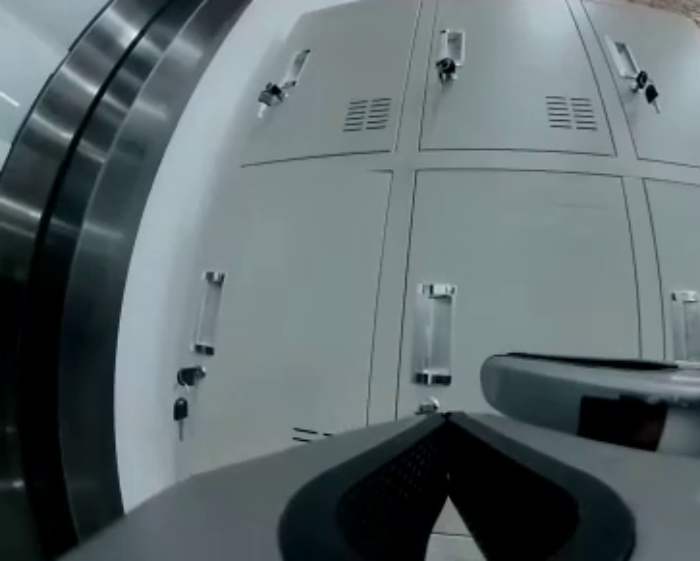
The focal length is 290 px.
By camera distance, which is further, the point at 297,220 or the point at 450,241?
the point at 297,220

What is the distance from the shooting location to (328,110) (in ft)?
1.40

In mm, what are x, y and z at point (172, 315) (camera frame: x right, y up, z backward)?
(-257, -48, -414)

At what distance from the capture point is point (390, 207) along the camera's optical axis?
34.6 centimetres

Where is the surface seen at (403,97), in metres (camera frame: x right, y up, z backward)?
(0.066, 0.271, -0.384)

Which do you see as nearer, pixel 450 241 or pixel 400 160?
pixel 450 241

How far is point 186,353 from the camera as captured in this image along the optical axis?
405 millimetres

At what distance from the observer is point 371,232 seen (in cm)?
34.7

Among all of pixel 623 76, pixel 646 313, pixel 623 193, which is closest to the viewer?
pixel 646 313

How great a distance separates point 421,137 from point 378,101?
0.341 feet

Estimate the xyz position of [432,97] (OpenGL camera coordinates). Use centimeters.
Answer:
(10.5, 26.6, -36.5)

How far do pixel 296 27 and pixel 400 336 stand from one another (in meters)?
0.69

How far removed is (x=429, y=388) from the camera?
0.28 metres

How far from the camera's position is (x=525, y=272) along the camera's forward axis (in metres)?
0.27

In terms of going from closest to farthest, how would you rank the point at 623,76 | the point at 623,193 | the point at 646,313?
the point at 646,313 → the point at 623,193 → the point at 623,76

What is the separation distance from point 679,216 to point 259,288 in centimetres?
54.0

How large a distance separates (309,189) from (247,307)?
173 mm

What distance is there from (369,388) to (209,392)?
0.22 m

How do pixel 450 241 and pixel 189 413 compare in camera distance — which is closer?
pixel 450 241

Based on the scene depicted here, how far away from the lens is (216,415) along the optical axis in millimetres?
368

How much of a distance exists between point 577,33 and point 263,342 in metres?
0.69

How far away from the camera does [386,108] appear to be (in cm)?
38.9

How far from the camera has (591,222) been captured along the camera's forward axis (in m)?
0.25
